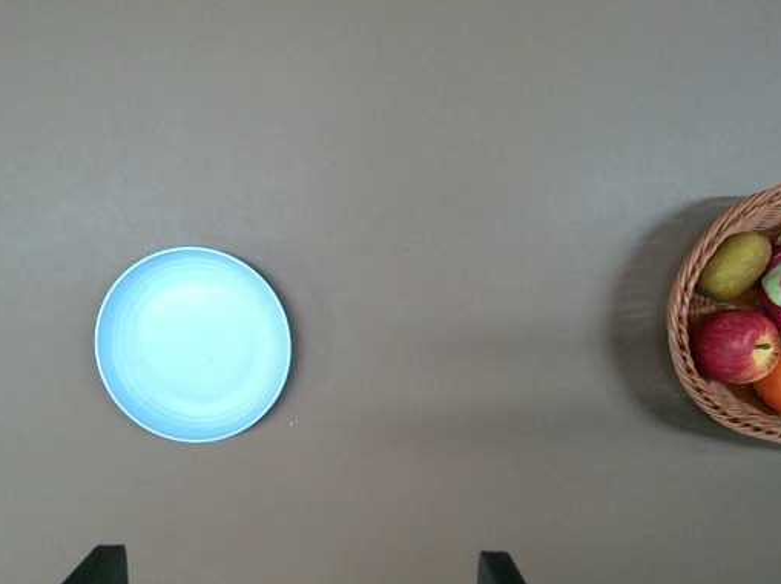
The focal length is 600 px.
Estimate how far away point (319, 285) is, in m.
0.615
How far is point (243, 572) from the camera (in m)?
0.659
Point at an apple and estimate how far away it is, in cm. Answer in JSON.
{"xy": [737, 345], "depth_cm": 54.2}
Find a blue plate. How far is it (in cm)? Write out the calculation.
Pixel: (192, 345)
Opposite edges: (94, 344), (292, 344)
Size in pixels = 292 − 94 = 198 px
True size ≈ 20.2 cm
Depth = focal length × true size / size in pixels = 600 × 20.2 / 198 = 61.2 cm
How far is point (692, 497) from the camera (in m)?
0.644
